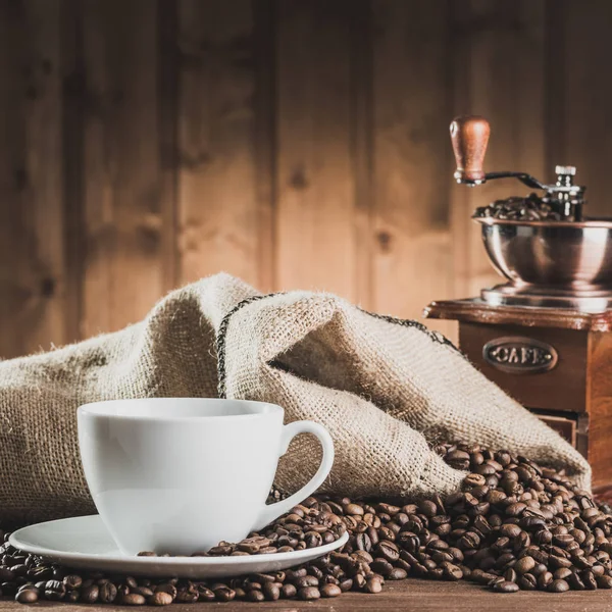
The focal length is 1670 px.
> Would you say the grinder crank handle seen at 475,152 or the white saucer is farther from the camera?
The grinder crank handle, by depth.
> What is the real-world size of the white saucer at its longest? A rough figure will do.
14 centimetres.
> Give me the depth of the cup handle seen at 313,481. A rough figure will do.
Around 74 centimetres.
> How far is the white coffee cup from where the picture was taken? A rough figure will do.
Around 71 centimetres.
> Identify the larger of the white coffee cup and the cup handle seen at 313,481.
That would be the white coffee cup.
